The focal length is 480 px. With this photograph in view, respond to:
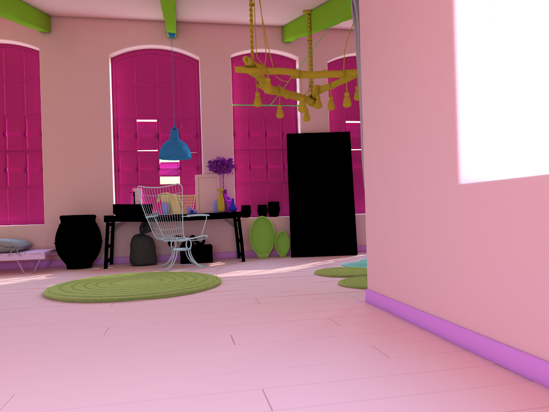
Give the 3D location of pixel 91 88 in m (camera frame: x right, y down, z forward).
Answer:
(-3.05, -2.05, 7.93)

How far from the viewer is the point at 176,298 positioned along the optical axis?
454cm

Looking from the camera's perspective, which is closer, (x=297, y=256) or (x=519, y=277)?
(x=519, y=277)

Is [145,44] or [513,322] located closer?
[513,322]

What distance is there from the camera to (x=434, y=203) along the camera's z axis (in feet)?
9.73

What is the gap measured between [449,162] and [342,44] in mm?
6619

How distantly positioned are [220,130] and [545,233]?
6795 mm

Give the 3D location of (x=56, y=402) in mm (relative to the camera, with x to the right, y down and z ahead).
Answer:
(-954, 832, 2077)

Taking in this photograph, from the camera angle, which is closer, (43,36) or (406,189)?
(406,189)

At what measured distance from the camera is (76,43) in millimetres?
7896

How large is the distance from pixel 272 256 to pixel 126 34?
4548 millimetres

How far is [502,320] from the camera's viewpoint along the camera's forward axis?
2.37 meters

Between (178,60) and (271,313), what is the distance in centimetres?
608

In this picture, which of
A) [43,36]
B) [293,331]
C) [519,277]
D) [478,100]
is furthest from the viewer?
[43,36]

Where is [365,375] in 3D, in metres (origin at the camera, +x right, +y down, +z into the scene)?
(0.44, 0.79, 2.29)

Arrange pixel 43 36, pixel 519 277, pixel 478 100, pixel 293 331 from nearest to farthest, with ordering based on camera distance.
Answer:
pixel 519 277, pixel 478 100, pixel 293 331, pixel 43 36

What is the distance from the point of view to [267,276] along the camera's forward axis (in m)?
5.87

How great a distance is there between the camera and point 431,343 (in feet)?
9.15

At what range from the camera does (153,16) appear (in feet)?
25.0

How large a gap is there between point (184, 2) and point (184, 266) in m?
3.74

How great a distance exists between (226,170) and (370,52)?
180 inches

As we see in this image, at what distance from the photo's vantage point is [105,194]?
26.1 feet

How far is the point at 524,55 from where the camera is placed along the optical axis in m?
2.88
